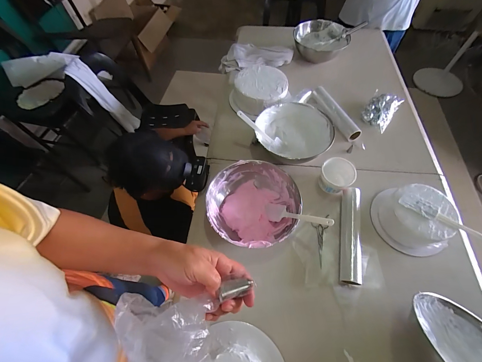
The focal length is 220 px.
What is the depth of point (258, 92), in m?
0.795
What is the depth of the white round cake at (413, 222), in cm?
57.5
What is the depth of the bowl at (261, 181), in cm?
60.8
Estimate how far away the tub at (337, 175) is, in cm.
64.9
